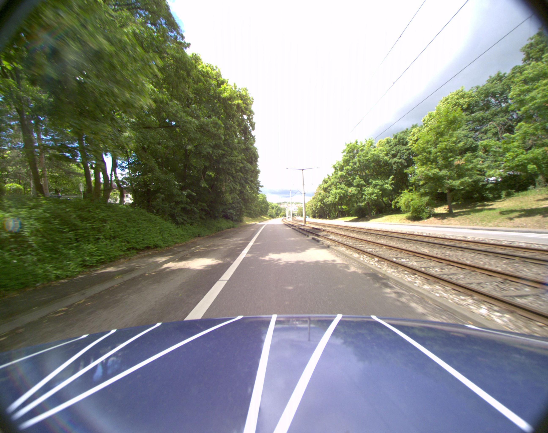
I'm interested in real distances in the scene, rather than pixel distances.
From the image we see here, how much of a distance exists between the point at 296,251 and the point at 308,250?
0.58 m

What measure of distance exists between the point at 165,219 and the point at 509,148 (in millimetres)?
23785

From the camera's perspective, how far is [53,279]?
490 cm

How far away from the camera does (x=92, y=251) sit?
6.31 metres

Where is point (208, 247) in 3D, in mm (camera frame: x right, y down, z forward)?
(-3907, 1708, 11260)

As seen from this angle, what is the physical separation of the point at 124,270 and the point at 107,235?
6.16 ft

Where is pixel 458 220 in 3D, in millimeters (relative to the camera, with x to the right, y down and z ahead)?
(17239, 172, 18132)

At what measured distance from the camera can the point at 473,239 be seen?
9.16m

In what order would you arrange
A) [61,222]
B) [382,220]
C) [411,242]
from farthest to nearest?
1. [382,220]
2. [411,242]
3. [61,222]

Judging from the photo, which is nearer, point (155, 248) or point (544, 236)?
point (155, 248)

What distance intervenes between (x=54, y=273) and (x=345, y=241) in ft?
40.0

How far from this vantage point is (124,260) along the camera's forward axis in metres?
7.41

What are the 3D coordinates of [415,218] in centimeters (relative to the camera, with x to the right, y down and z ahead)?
(1675, -3, 2286)

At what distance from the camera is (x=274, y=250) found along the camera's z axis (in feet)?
31.2

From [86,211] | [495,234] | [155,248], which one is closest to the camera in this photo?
[86,211]

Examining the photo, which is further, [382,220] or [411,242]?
[382,220]

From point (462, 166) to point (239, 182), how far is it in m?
20.5

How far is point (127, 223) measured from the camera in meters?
8.91

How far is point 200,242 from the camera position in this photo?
13255 millimetres

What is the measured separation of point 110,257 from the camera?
6709 millimetres

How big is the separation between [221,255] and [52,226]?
5530 mm

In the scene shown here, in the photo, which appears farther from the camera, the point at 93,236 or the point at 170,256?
the point at 170,256

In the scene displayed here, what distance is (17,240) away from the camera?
5.22 m
